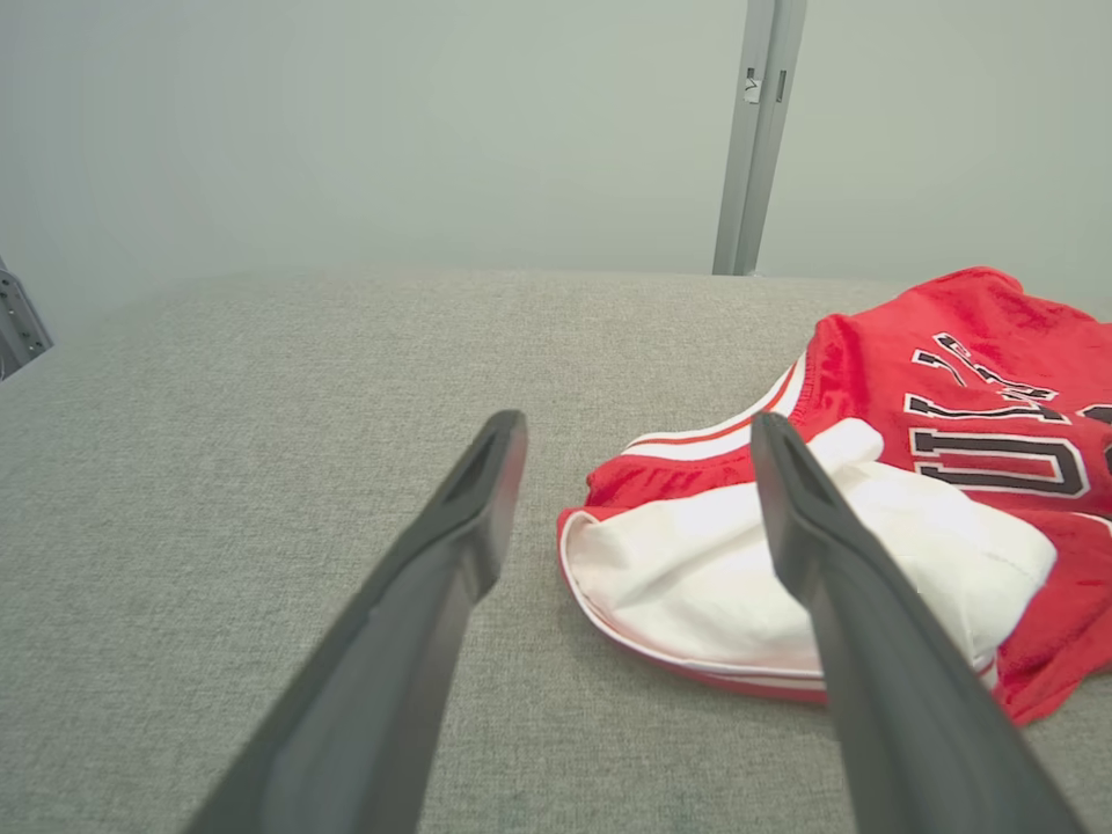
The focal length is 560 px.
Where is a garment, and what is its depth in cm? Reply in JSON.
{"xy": [1102, 426], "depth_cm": 21.9}
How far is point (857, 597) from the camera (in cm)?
7.3
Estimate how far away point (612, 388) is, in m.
0.314
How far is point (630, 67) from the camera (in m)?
0.664
